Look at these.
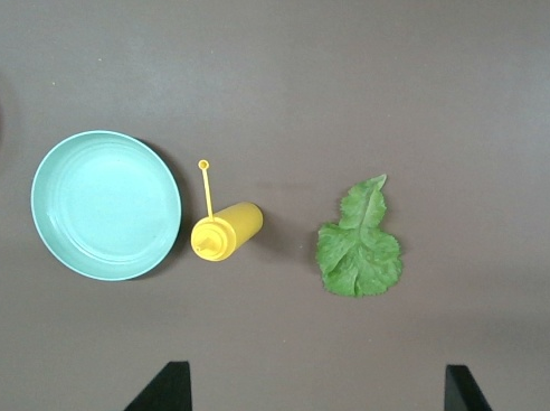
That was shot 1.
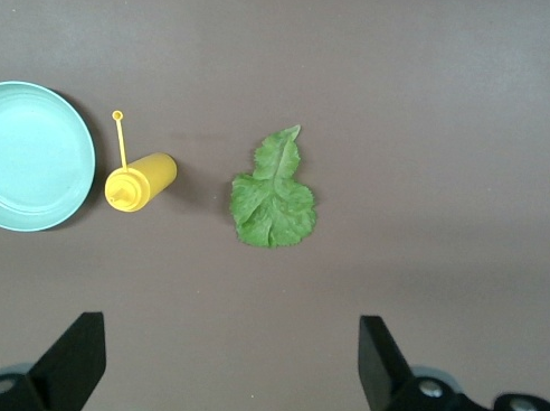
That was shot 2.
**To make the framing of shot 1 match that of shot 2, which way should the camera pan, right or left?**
Right

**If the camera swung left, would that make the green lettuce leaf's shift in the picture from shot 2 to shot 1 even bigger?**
Yes

